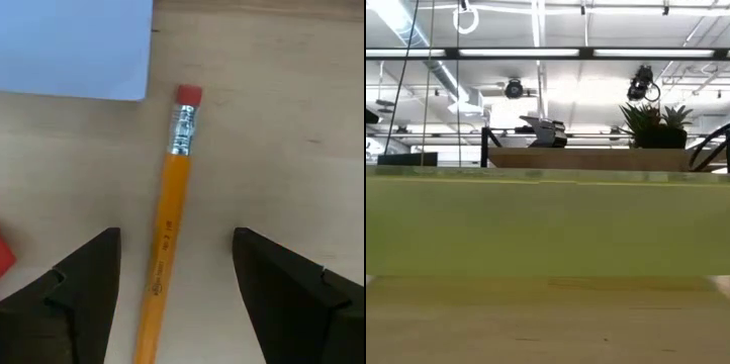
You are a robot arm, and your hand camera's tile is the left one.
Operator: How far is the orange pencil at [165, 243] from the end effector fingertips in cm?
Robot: ~0.6 centimetres
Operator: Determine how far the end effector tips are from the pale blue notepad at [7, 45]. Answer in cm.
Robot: ~7.8 centimetres
